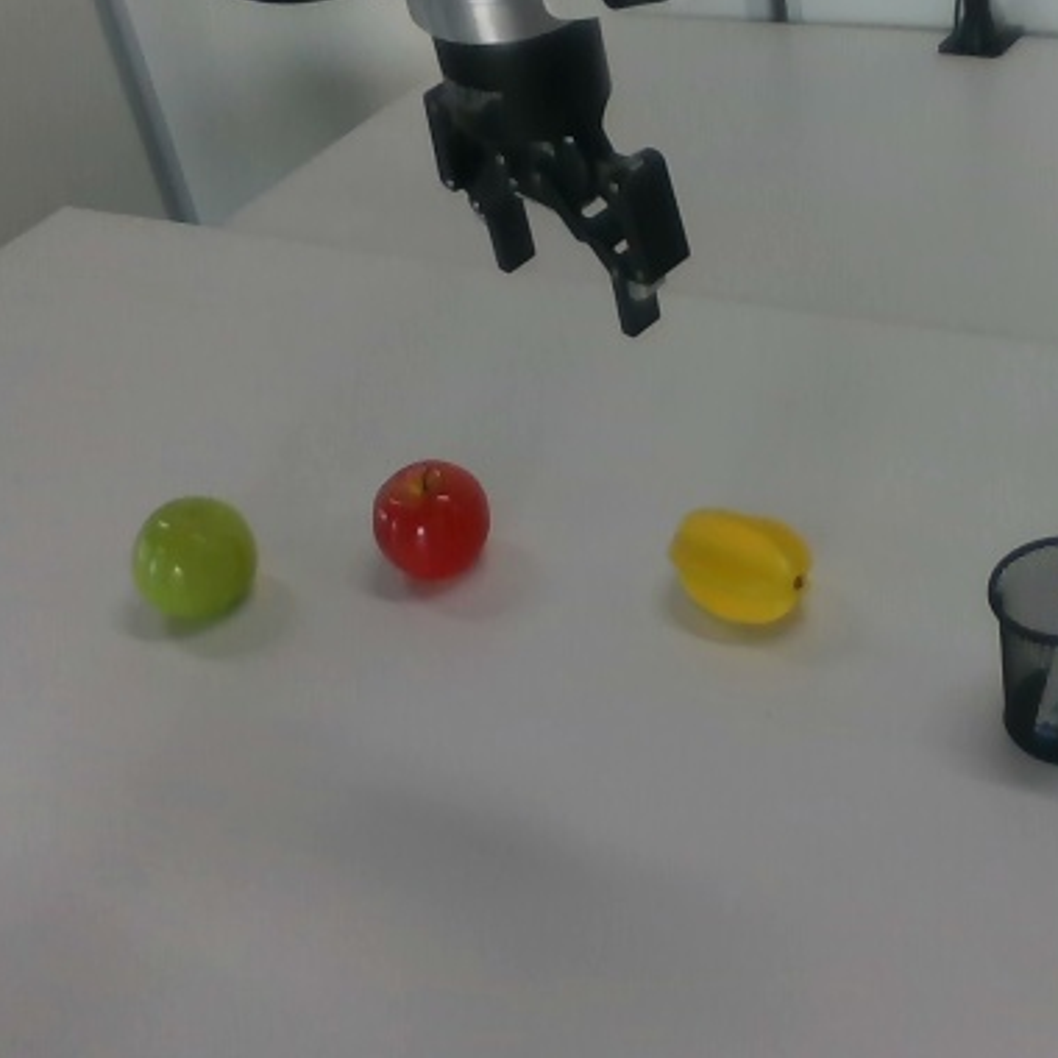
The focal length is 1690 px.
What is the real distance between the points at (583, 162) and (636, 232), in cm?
4.0
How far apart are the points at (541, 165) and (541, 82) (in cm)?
5.5
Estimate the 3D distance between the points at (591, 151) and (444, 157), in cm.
11.0
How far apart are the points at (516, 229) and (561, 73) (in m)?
0.148
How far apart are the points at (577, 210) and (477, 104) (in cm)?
7.1
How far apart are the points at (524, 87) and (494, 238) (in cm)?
14.2
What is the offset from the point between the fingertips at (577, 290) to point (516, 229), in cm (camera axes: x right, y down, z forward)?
-3.3, -3.2, 1.2
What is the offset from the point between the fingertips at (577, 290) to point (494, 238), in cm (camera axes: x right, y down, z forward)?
-4.3, -2.7, 0.4
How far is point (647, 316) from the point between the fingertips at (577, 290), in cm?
5.8
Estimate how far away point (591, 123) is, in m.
0.766
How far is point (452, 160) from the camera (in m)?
0.845
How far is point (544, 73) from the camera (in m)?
0.737
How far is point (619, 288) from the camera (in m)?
0.807
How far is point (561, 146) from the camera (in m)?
0.770
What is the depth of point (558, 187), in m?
0.785
